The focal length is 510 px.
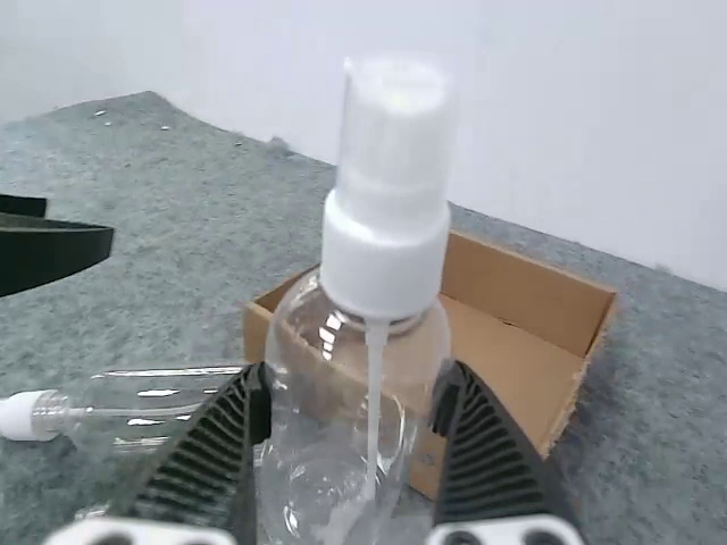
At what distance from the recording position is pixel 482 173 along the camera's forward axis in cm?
49.0

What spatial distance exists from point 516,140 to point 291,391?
397mm

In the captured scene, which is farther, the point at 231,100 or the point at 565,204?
the point at 231,100

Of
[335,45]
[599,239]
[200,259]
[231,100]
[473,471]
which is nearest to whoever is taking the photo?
[473,471]

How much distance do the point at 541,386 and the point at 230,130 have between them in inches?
19.65

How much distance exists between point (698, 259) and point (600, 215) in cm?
8.3

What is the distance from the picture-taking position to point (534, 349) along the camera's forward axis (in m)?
0.338

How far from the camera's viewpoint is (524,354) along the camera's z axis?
33.3 centimetres

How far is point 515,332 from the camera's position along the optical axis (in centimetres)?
35.0

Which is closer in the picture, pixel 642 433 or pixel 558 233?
pixel 642 433

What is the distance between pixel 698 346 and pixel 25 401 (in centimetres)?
40.3

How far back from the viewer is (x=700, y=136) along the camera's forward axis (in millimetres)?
386

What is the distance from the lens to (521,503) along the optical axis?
0.269 feet

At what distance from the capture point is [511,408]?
295mm

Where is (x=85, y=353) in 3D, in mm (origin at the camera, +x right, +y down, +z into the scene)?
(-171, 48, 304)

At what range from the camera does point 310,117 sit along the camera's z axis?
0.569 meters

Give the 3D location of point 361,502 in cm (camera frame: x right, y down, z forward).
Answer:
(-0.3, 6.1, 13.6)

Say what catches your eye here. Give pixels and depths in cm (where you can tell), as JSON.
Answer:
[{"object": "clear bottle", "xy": [341, 432]}, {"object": "capped bottle", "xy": [125, 397], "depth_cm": 27.9}]
